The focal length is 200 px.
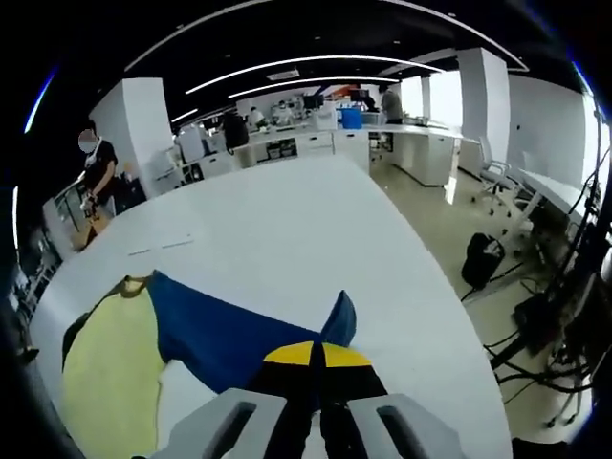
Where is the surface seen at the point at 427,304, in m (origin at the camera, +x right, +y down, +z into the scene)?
(0.142, 0.071, 0.218)

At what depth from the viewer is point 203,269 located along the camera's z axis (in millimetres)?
322

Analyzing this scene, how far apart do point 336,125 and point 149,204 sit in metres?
1.945

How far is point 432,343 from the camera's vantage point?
17.6 centimetres

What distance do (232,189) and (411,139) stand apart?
269.5 centimetres

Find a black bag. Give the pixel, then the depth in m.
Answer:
(481, 258), 0.935 m

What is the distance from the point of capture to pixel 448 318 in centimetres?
19.6

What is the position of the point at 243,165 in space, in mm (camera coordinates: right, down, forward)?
(-937, -1085, 2407)

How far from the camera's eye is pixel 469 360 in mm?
147

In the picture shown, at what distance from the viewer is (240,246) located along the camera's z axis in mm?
361

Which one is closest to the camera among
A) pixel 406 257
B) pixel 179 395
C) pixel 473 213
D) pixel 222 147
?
pixel 179 395

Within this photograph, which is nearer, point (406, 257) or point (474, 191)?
point (406, 257)

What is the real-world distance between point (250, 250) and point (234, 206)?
0.773ft

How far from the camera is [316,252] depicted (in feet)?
1.049

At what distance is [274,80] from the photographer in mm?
4325

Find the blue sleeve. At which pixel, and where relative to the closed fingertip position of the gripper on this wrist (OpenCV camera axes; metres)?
(220, 335), offset (-0.126, 0.052, 0.085)

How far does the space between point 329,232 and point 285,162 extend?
24.28 inches

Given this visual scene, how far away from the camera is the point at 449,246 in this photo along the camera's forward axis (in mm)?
1398

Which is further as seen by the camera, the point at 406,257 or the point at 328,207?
the point at 328,207
